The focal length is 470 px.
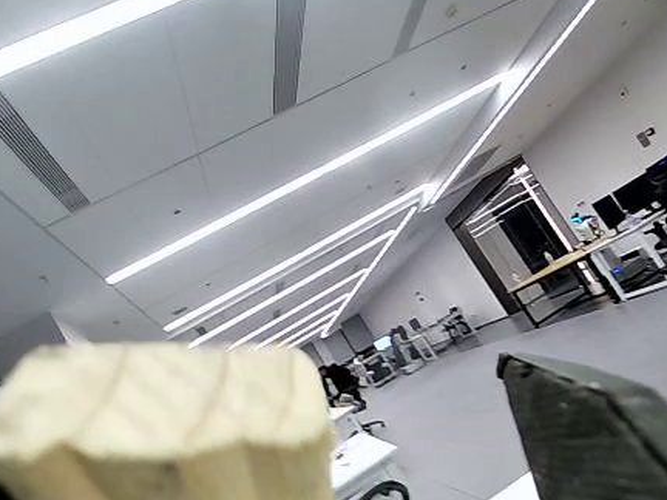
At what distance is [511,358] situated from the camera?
9.1 centimetres

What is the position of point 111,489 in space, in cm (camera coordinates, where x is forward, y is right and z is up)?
(5.5, -2.8, -3.0)

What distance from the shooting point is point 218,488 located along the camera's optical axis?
5.7 centimetres

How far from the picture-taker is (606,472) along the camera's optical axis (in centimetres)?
6.6

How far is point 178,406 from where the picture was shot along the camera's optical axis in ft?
0.20

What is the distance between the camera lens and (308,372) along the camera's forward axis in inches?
2.77

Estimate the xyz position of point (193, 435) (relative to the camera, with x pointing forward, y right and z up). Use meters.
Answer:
(0.057, -0.018, -0.024)

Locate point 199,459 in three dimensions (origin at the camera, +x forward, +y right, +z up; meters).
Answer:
(0.055, -0.017, -0.026)

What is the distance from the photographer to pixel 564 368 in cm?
8.1

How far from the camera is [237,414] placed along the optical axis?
6.1 cm

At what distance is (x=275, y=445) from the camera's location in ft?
0.19

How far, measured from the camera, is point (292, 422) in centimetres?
6.1
